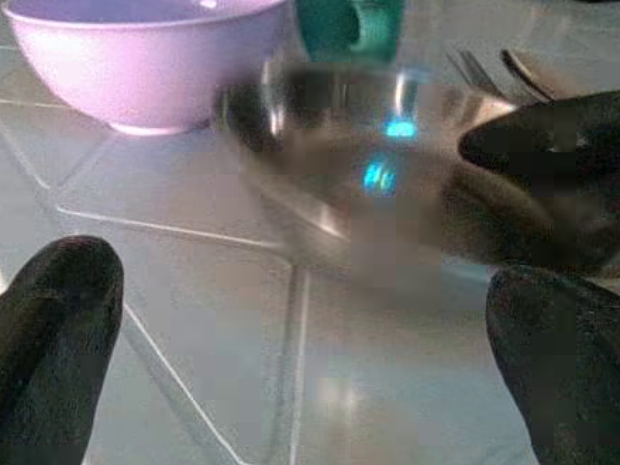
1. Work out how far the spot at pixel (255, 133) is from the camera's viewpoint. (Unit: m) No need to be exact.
It's about 0.24 meters away.
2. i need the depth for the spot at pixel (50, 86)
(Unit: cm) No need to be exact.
Somewhere near 28 centimeters.
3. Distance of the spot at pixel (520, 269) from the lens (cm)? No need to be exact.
That's 10 centimeters.
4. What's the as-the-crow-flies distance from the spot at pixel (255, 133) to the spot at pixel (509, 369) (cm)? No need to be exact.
Best guess: 17 centimeters.
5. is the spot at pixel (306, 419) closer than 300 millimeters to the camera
yes
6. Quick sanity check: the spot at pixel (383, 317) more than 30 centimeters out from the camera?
no
